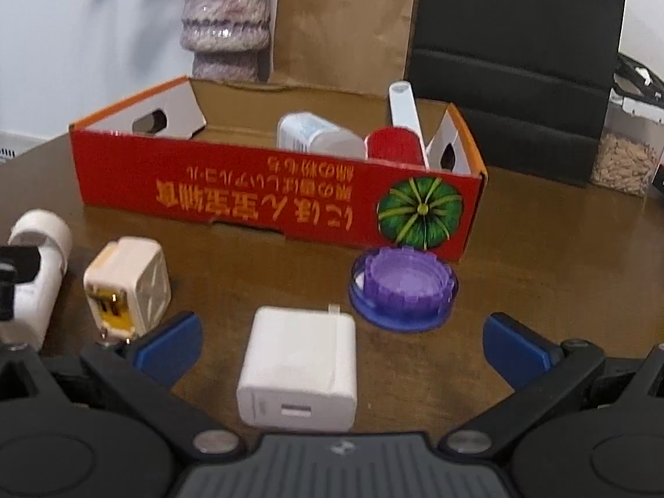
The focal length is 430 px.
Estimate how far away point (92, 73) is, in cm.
77.0
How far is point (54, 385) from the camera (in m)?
0.062
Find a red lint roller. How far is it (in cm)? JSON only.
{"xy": [398, 143], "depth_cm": 37.1}
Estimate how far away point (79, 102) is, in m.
0.812
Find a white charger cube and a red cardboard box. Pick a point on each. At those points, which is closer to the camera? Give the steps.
White charger cube: at (299, 368), depth ≈ 17.3 cm
Red cardboard box: at (279, 200), depth ≈ 30.2 cm
Compare the depths: 17.3 < 30.2
Closer: white charger cube
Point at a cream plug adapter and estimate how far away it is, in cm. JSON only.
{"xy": [128, 287], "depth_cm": 19.0}
